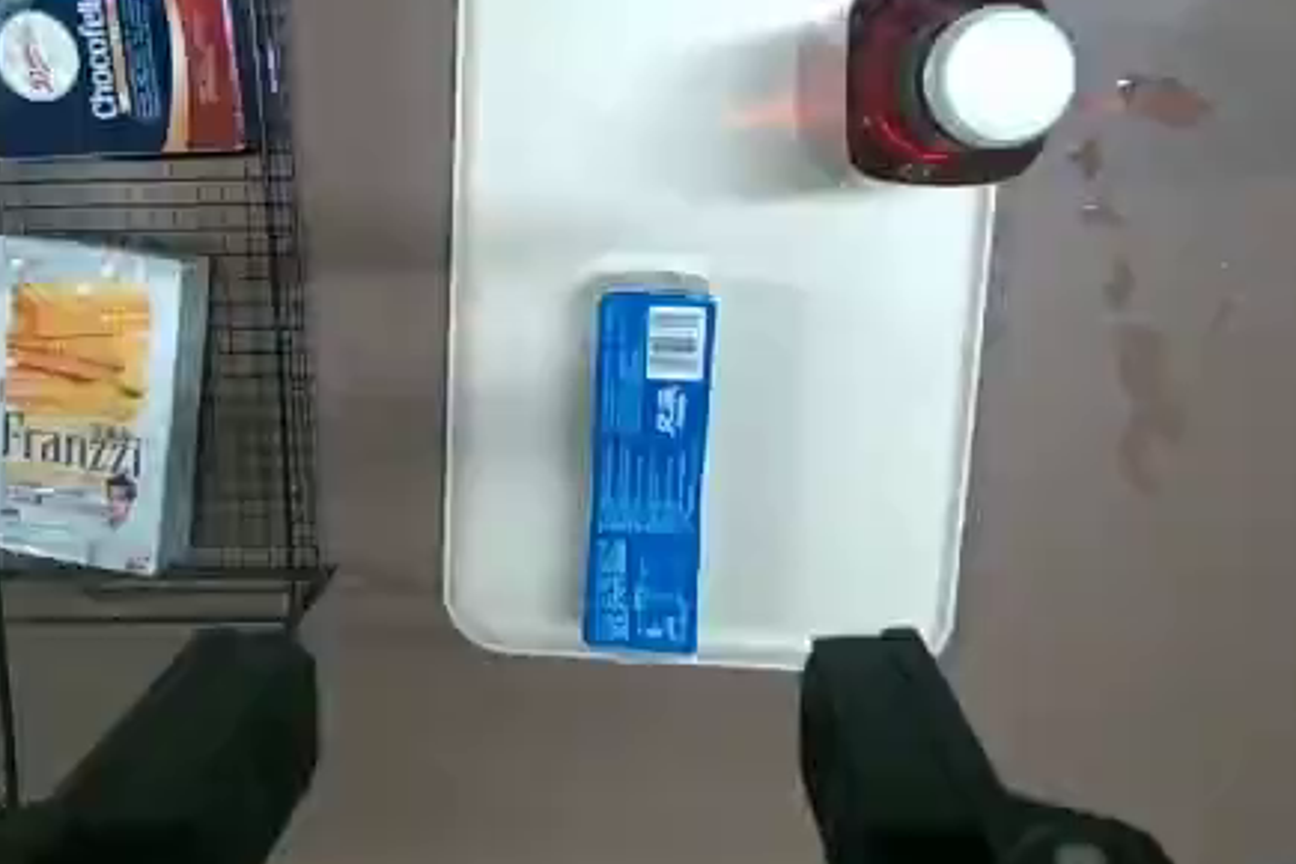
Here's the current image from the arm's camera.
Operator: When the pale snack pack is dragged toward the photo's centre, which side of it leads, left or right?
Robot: Right.
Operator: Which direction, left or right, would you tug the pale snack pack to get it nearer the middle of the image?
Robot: Right.
